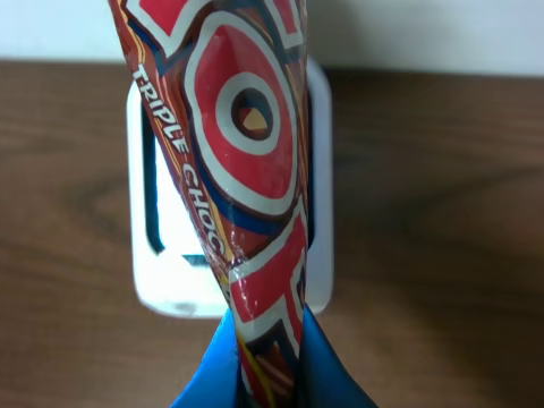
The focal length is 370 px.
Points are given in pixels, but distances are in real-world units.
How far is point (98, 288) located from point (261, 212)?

approx. 0.190 metres

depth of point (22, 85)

approx. 0.253 metres

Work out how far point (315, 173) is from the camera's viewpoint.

approx. 0.146 metres

